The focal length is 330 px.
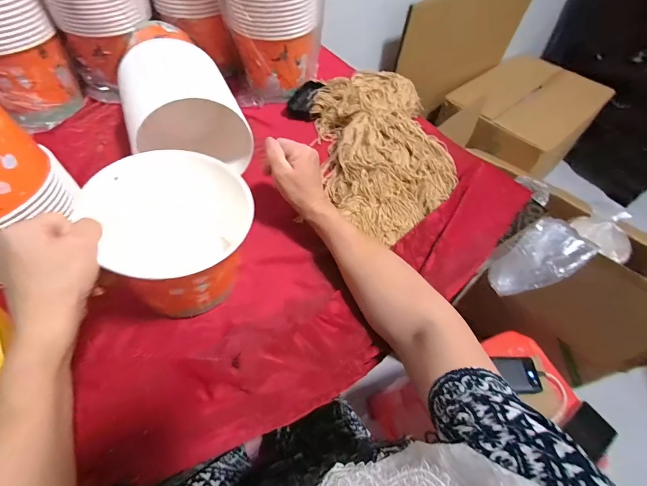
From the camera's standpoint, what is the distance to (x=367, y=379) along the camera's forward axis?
3.364ft

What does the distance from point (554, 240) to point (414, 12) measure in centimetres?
112.0

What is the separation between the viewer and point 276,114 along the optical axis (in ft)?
2.26

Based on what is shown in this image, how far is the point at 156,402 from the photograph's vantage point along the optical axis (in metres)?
0.36

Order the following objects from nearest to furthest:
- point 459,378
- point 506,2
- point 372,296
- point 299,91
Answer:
point 459,378 → point 372,296 → point 299,91 → point 506,2

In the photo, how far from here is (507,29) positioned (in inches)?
50.84

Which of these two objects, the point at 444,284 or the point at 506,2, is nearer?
the point at 444,284

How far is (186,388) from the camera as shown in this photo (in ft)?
1.19

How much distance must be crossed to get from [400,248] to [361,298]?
4.33 inches

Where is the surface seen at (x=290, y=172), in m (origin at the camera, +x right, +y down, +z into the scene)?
(-0.043, -0.093, 0.432)

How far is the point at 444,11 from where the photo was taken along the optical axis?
1.26 meters

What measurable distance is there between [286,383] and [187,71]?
483 mm

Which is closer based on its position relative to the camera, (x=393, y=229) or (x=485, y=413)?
(x=485, y=413)

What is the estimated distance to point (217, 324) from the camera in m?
0.41

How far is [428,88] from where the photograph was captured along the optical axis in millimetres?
1505

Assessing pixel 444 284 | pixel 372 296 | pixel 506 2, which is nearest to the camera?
pixel 372 296

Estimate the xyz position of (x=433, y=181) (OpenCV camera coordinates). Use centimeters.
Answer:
(17.5, -9.7, 52.4)

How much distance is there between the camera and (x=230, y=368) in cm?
37.2

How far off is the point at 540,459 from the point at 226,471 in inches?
20.69

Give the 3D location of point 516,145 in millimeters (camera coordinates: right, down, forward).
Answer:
(741, -373, 1267)

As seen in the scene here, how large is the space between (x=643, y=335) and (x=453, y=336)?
25.77 inches

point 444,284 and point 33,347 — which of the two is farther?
point 444,284

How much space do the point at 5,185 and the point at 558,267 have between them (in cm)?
90.2
